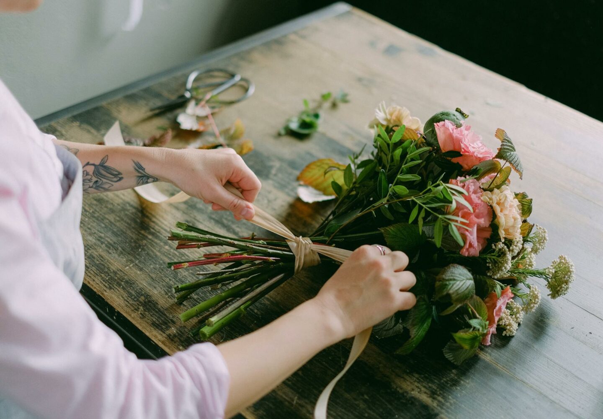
> I'm trying to tell which is farther from the camera, the pink carnation at pixel 473,218 or the scissors.
scissors
> How far is the scissors at pixel 210,89 from the bundle of stems at pixel 236,273? Report lengths in m. Digits only.
0.430
> what is distance of the cream carnation at pixel 395,117 to the camera
Report lengths in m. Digits only.
0.877
> how far between pixel 584,23 and the cream carnation at pixel 395,117
Report lengths in m. Digits only.
0.927
> How far into the scene is the bundle of stems, counting from the camera? Report lengths in m. Digits only.
0.826
